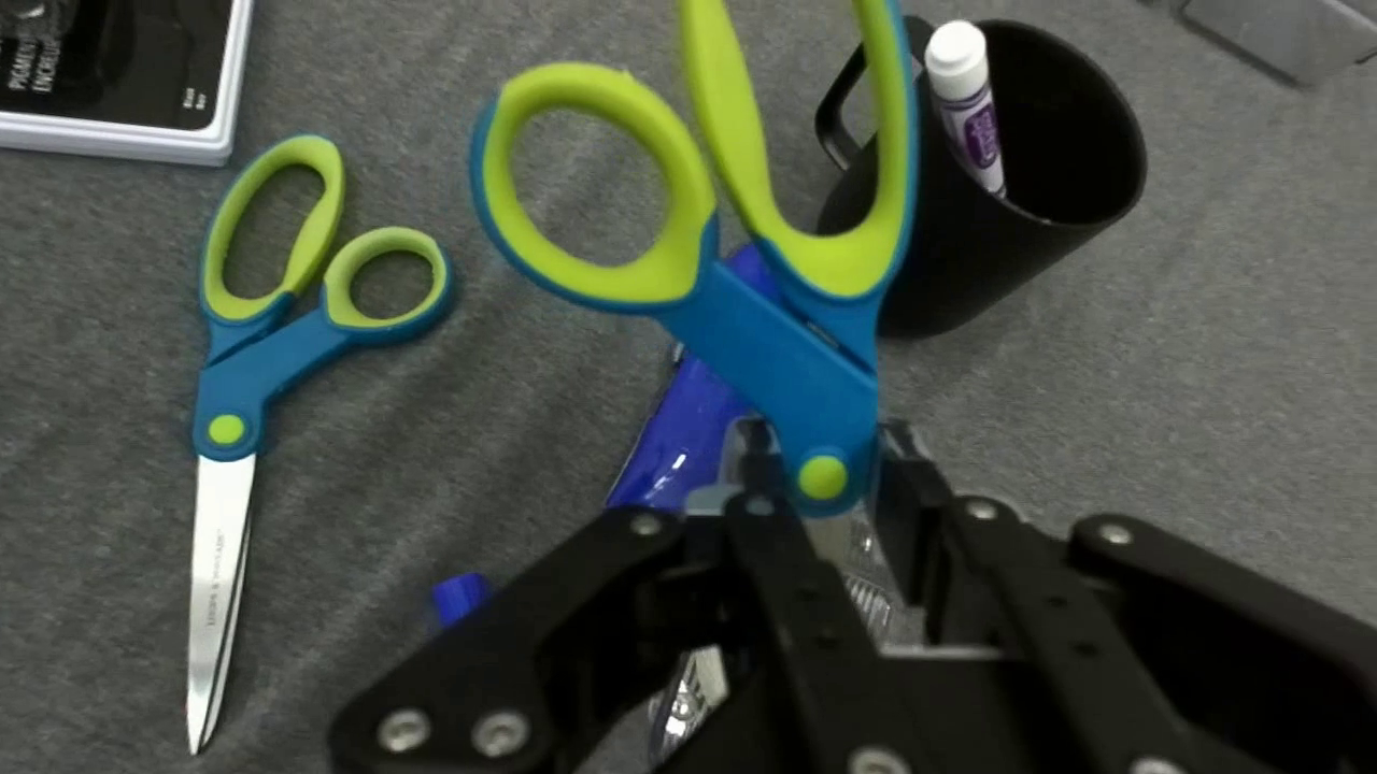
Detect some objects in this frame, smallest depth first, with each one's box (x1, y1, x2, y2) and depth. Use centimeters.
1. white glue stick: [924, 20, 1006, 197]; 20.7 cm
2. clear plastic container: [649, 434, 921, 763]; 26.0 cm
3. blue tube: [606, 243, 779, 511]; 28.1 cm
4. black mug: [815, 20, 1147, 336]; 28.9 cm

